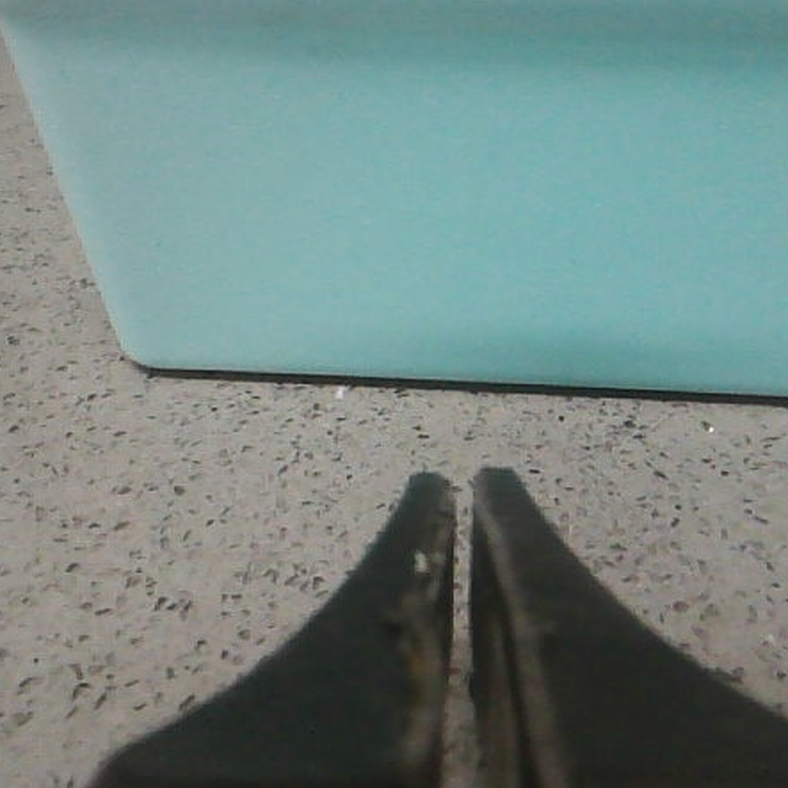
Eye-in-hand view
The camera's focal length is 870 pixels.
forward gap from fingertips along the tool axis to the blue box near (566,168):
0.073 m
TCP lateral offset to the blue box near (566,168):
0.022 m right
